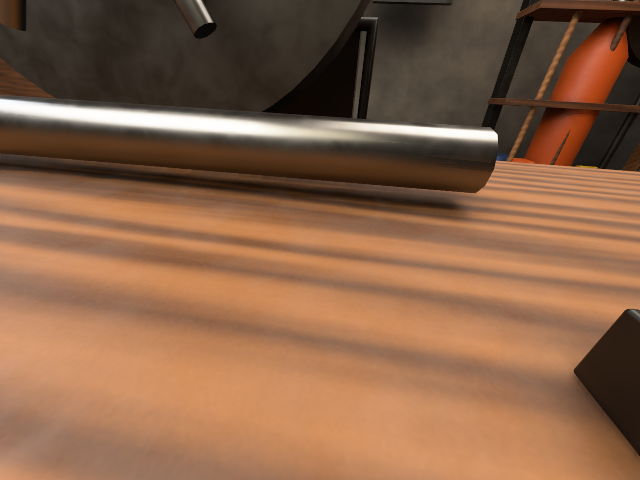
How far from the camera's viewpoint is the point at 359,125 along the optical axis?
261mm

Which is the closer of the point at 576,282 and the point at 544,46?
the point at 576,282

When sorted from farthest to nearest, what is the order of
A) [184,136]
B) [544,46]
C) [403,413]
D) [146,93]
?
[544,46] → [146,93] → [184,136] → [403,413]

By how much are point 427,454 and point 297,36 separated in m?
0.625

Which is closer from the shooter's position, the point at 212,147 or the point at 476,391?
the point at 476,391

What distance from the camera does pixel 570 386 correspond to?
0.363 ft

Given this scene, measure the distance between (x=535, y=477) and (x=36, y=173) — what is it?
0.515 metres

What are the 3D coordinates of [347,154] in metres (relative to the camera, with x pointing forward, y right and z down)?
(0.260, 0.028, -0.087)

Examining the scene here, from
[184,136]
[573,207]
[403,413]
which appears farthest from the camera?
[573,207]

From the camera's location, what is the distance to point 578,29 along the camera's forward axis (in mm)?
2140

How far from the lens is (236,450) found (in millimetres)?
85

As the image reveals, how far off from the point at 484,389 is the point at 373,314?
5.7 cm

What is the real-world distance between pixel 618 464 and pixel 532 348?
4.6 centimetres

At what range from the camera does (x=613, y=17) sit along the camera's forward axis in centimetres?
156.7

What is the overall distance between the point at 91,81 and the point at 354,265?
0.774 meters

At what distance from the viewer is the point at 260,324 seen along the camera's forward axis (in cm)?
13.1

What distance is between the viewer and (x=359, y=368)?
0.370ft

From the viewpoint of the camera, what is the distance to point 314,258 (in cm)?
18.7

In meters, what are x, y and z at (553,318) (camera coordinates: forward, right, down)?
(0.146, 0.134, 0.045)

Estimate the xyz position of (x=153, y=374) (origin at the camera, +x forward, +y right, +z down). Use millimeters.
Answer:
(106, -69, 56)

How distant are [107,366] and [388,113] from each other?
2.952 m

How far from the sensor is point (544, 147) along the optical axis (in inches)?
74.77

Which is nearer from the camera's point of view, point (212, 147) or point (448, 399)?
point (448, 399)
